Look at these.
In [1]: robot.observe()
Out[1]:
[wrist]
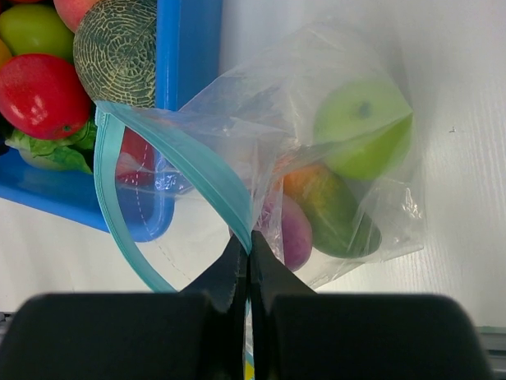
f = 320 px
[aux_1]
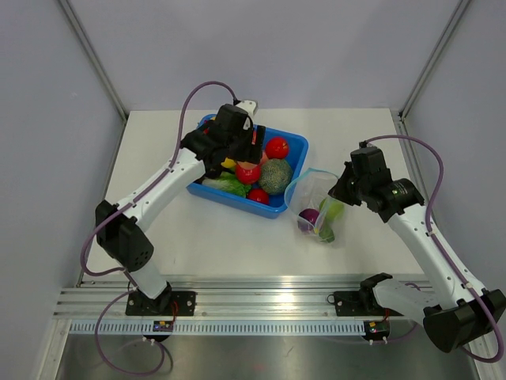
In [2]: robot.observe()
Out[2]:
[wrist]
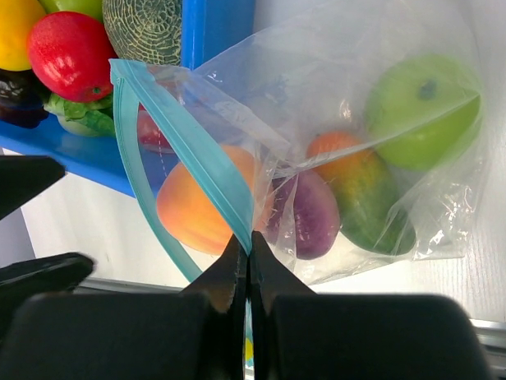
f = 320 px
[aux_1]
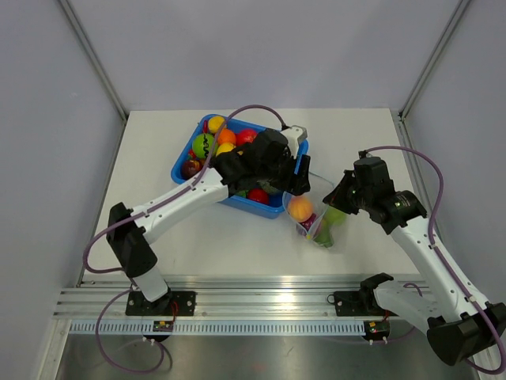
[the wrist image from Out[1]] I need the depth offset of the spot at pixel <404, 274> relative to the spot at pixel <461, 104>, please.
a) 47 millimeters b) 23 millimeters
a
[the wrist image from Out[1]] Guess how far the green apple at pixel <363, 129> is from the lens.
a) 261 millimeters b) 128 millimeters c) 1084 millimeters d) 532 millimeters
a
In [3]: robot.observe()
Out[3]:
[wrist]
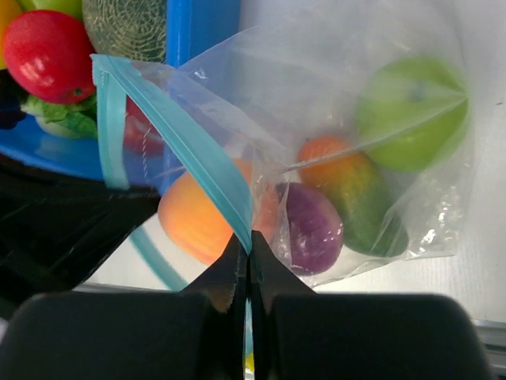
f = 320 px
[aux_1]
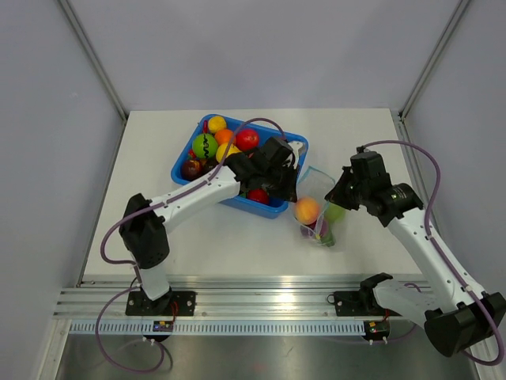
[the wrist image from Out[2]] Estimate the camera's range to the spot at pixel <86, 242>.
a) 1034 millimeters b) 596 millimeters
b
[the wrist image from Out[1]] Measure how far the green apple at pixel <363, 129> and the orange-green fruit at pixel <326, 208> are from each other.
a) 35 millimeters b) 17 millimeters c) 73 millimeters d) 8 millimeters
c
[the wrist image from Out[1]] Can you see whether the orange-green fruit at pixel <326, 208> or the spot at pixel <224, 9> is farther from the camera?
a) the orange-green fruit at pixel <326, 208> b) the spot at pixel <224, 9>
b
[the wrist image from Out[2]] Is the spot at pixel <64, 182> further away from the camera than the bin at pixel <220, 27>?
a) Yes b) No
a
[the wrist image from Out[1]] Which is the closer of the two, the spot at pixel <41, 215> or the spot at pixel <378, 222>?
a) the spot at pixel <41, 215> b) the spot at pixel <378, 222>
b
